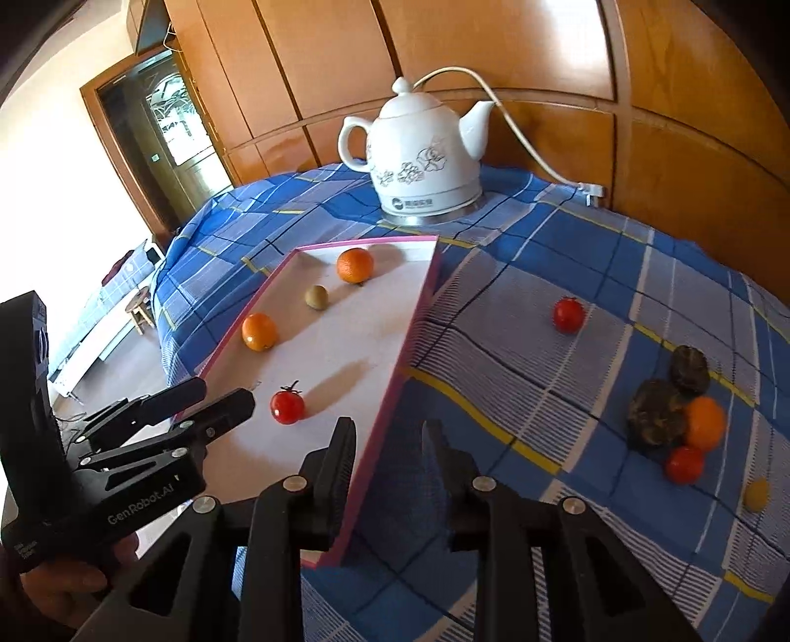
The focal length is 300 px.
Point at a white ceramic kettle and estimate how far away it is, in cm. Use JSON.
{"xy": [423, 158], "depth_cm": 30.7}
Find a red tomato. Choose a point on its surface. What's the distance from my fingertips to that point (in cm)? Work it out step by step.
Where the fingertips would meet: pixel (391, 428), depth ≈ 12.9 cm
Red tomato: pixel (286, 406), depth ≈ 21.1 cm
Forward = object depth - fingertip depth = 21.1 - 12.9 = 8.2 cm
Right of the fingertips ≈ -7.6 cm
Down from the fingertips ≈ 0.9 cm
Distance = √(forward² + right² + down²) = √(8.2² + (-7.6)² + 0.9²) = 11.2 cm
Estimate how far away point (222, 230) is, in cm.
64.8
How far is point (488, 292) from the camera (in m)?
0.263
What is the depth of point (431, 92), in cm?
39.5
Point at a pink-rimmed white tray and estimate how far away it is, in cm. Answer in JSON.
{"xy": [414, 312], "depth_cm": 22.7}
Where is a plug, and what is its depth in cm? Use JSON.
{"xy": [591, 189], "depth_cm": 31.7}
